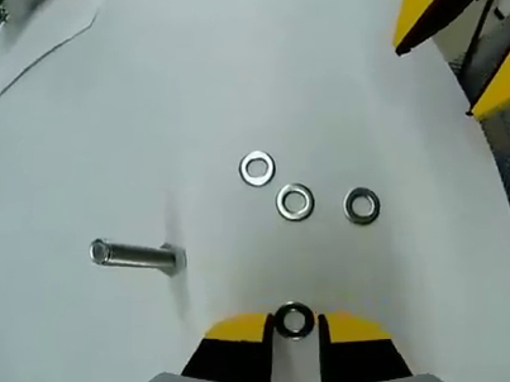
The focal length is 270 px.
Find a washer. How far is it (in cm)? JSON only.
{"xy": [255, 180], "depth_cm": 14.2}
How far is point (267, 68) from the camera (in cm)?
16.2
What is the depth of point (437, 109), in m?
0.15
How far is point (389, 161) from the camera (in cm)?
14.3
